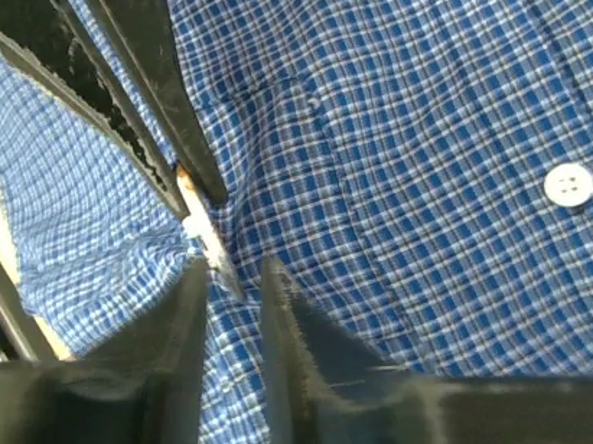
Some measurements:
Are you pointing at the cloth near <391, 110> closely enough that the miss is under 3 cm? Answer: no
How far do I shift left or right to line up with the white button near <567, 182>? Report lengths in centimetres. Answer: right 10.1 cm
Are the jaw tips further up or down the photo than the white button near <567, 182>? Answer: down
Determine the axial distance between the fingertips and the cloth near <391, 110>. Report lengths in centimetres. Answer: 6.8 cm
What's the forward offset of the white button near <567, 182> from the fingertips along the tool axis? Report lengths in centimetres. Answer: 3.1 cm
